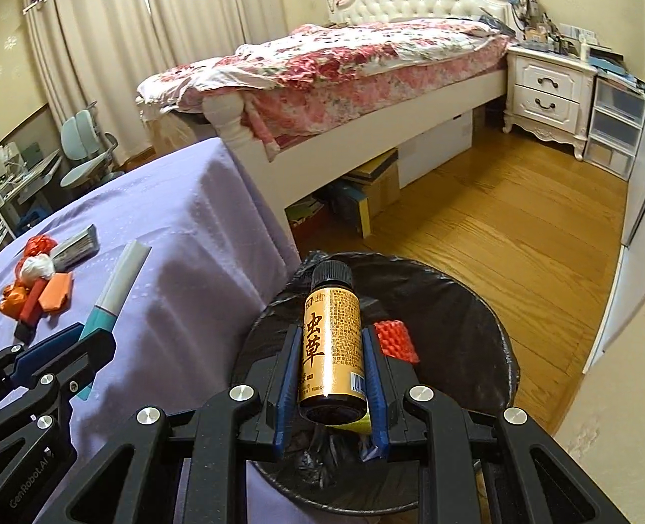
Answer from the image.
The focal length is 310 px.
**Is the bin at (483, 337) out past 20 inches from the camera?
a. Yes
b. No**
b.

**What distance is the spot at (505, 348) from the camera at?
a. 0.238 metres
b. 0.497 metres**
a.

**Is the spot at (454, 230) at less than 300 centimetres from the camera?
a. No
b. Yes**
b.

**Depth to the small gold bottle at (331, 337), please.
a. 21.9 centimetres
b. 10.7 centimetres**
b.

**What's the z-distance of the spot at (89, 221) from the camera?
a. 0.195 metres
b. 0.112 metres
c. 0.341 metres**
c.

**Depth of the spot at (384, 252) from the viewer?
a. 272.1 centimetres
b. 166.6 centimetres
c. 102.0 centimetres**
c.

